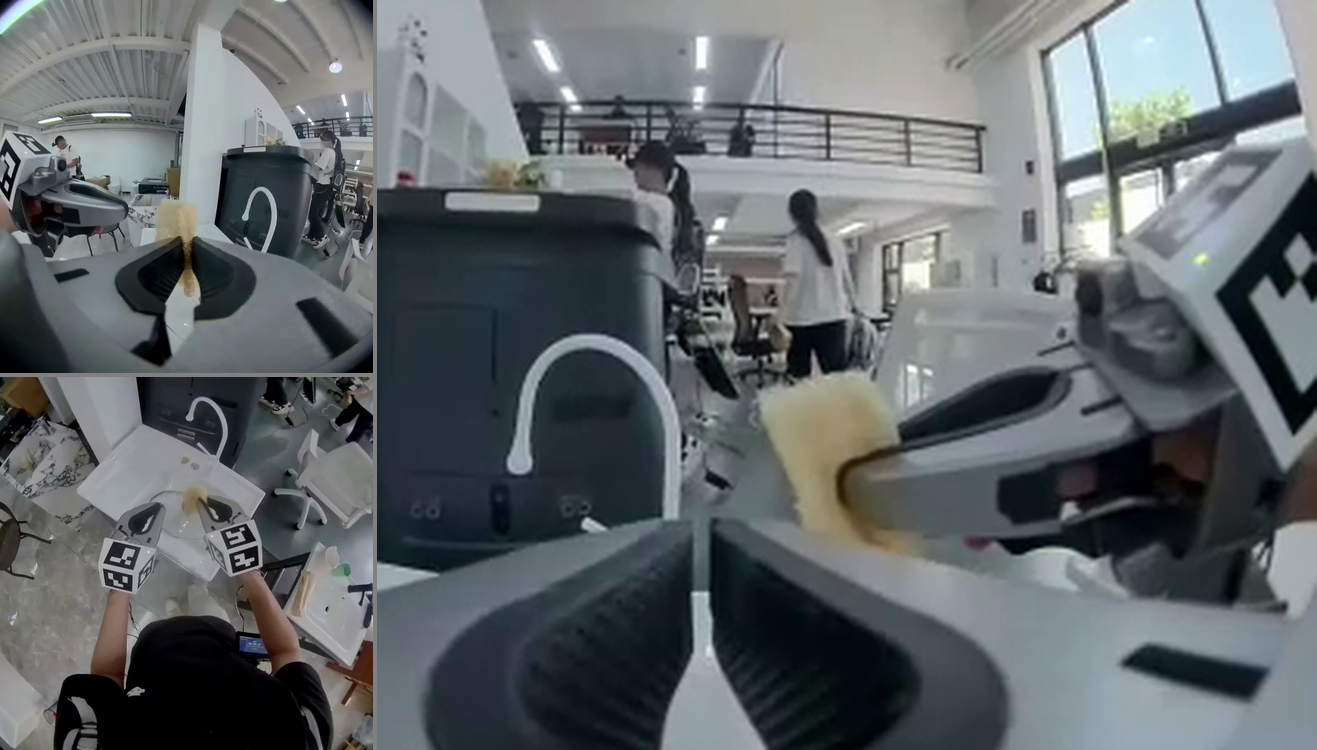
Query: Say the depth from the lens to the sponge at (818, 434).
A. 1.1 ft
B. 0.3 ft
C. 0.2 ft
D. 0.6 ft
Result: D. 0.6 ft
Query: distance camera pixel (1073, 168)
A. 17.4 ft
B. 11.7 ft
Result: A. 17.4 ft
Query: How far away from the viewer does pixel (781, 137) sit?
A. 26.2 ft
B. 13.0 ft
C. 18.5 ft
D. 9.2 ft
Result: C. 18.5 ft
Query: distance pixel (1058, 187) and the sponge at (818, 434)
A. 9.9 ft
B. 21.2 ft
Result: B. 21.2 ft
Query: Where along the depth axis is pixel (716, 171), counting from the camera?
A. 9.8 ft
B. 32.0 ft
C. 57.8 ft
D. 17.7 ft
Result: D. 17.7 ft
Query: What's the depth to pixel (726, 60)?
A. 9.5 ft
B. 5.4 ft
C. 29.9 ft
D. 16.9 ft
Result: D. 16.9 ft
